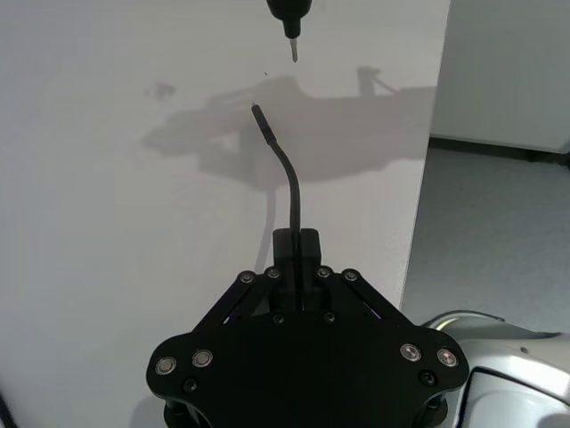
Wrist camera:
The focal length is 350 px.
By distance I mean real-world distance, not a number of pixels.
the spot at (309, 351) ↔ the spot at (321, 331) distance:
0.3 inches
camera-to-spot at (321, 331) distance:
4.3 inches
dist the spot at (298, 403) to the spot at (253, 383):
0.5 inches
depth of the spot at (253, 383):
3.7 inches
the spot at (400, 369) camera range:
3.8 inches
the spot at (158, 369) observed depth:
3.9 inches
